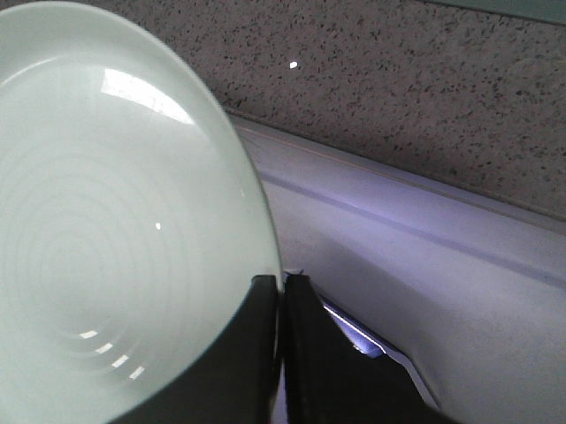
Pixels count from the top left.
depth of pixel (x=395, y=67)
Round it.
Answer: 24 cm.
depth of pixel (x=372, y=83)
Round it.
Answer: 24 cm.
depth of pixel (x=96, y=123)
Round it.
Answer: 15 cm.
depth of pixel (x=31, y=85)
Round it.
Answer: 16 cm.
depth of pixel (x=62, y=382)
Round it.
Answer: 15 cm.
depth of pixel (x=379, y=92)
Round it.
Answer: 24 cm.
